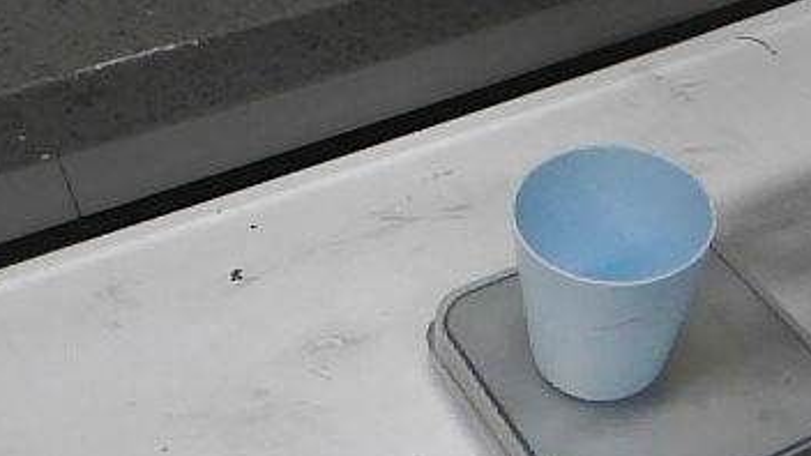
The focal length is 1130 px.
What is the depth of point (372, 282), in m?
0.56
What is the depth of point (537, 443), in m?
0.45
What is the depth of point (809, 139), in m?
0.64
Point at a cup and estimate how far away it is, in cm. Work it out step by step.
Location: (614, 222)
Edges: (614, 146), (614, 399)
Size in pixels = 399 − 146 = 253 px
Physical size ≈ 10.0 cm
Depth = focal length × physical size ÷ size in pixels = 1130 × 10.0 ÷ 253 = 44.7 cm
